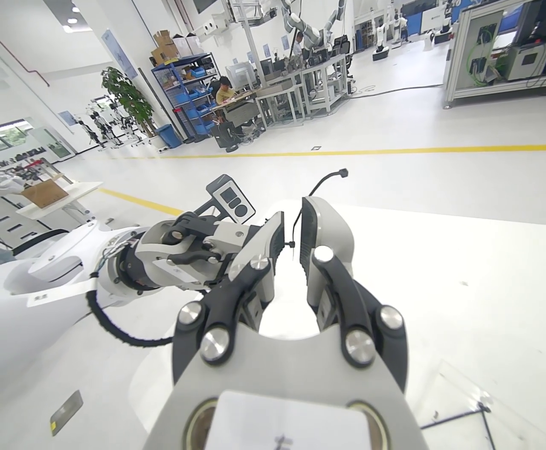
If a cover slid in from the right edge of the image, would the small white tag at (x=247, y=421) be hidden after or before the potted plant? before
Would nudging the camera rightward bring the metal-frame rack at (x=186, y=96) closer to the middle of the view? no
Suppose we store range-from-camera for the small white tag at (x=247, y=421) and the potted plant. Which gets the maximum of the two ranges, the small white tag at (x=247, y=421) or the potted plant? the potted plant
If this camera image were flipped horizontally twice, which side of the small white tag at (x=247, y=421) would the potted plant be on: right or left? left
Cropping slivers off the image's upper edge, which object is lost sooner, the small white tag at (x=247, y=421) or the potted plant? the potted plant
